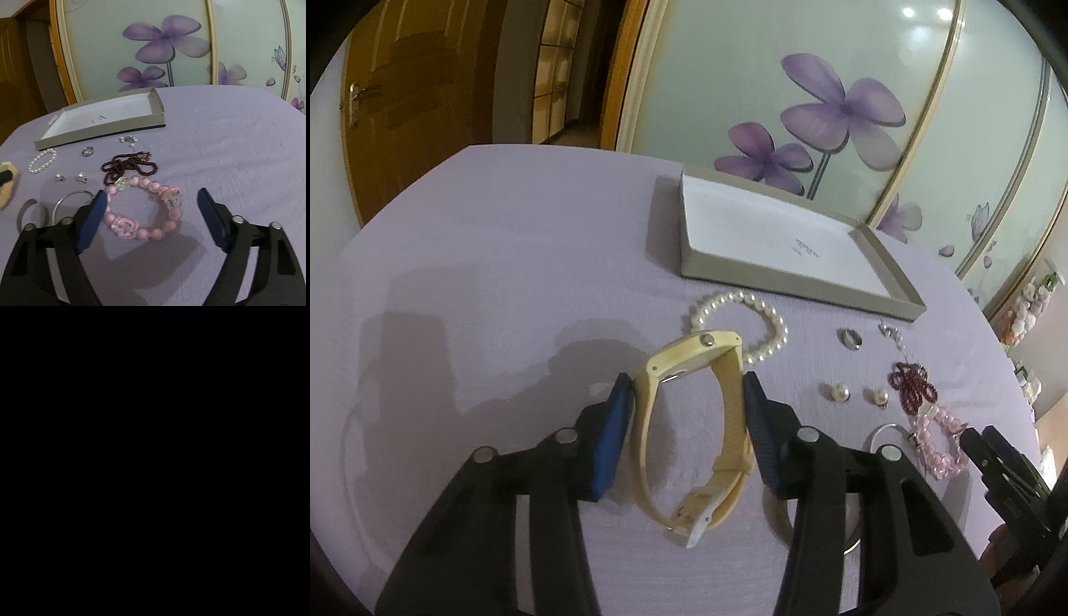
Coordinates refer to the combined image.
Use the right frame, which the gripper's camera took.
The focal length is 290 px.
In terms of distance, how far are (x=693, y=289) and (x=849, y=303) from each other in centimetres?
15.3

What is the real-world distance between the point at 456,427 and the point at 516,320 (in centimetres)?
7.8

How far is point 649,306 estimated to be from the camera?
0.196 metres

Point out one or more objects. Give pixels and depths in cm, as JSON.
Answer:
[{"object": "white box", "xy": [784, 238], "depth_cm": 31.7}]

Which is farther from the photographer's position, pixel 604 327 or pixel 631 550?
pixel 604 327

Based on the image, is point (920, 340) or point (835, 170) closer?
point (920, 340)

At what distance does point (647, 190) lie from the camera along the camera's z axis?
1.040 ft

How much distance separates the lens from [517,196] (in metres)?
0.253

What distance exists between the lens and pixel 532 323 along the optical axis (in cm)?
16.2

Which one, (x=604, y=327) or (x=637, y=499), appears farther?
(x=604, y=327)

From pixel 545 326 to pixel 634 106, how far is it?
661 mm

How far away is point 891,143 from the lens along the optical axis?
2.020 feet

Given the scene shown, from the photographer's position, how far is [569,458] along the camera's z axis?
6.6 cm

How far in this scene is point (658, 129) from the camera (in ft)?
2.115

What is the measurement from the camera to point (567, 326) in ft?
0.551

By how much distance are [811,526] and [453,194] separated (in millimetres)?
391

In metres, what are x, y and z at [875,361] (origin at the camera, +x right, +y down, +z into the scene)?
(0.166, 0.046, 0.216)

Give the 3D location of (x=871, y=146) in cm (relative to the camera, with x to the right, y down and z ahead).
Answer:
(54.4, -48.3, 63.3)
